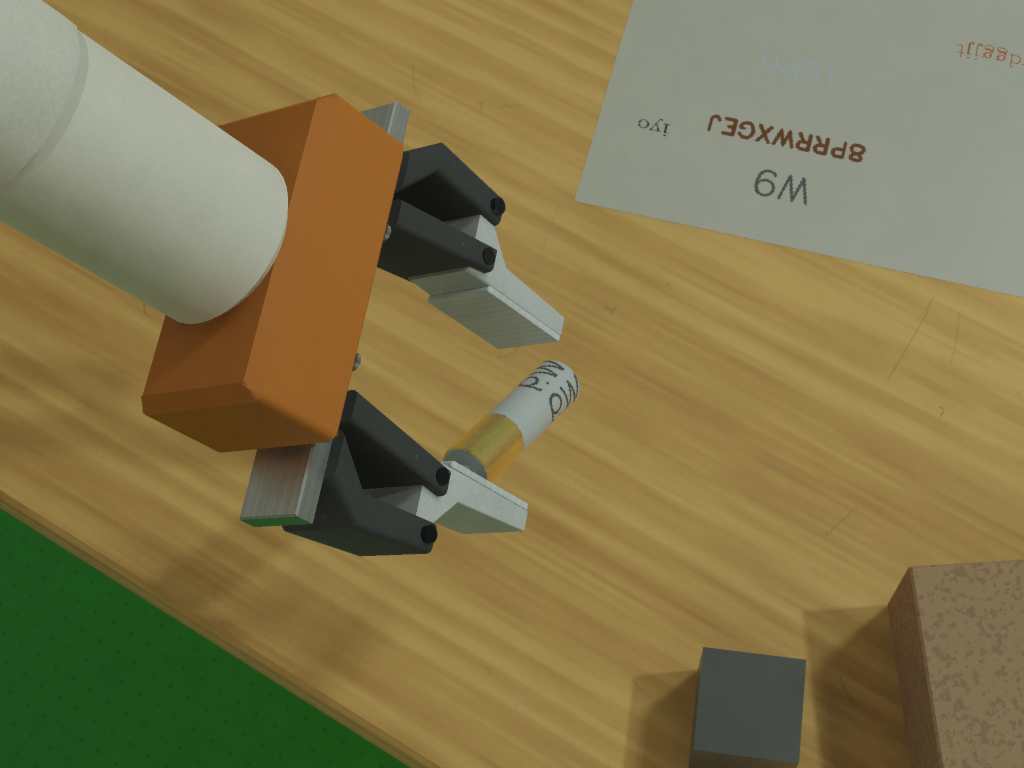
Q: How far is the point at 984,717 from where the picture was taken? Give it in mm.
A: Around 482 mm.
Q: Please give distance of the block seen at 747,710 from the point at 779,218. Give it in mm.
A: I'd say 186 mm.
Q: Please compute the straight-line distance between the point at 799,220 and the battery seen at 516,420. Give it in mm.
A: About 188 mm.
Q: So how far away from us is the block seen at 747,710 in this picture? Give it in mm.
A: Looks like 500 mm.
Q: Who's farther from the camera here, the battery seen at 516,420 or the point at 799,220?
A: The point at 799,220 is farther.
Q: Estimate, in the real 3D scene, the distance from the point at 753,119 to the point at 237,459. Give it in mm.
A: Somewhere around 223 mm.
